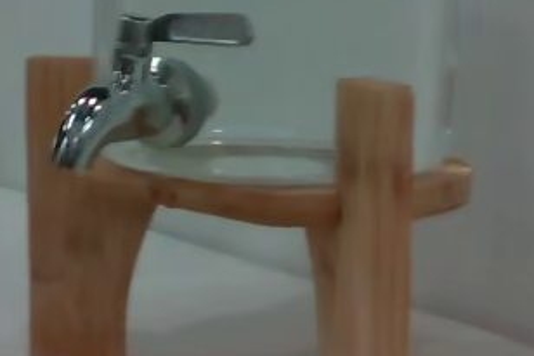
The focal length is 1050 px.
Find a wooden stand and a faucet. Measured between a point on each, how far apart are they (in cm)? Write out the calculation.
Wooden stand: pixel (89, 219), depth ≈ 47.9 cm
Faucet: pixel (158, 101), depth ≈ 39.6 cm
Offset across the image ≈ 6.2 cm
Depth offset = 47.9 - 39.6 = 8.3 cm
Total distance = sqrt(offset across the image^2 + depth offset^2) = sqrt(6.2^2 + 8.3^2) = 10.4 cm
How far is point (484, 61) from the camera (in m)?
0.569
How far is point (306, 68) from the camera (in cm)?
39.6
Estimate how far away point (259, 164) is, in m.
0.405
